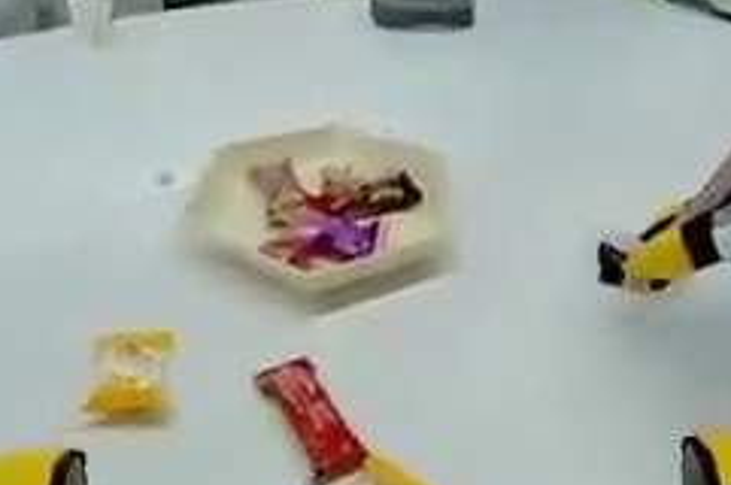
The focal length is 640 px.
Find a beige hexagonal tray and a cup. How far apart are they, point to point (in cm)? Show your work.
Beige hexagonal tray: at (229, 210), depth ≈ 50.7 cm
Cup: at (89, 10), depth ≈ 86.2 cm
Offset in the image plane ≈ 39.1 cm
Depth offset = 86.2 − 50.7 = 35.5 cm
Distance = √(offset in the image plane² + depth offset²) = √(39.1² + 35.5²) = 52.8 cm
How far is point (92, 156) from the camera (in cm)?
59.5
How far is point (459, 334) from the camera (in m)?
0.402
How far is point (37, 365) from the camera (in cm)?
35.2
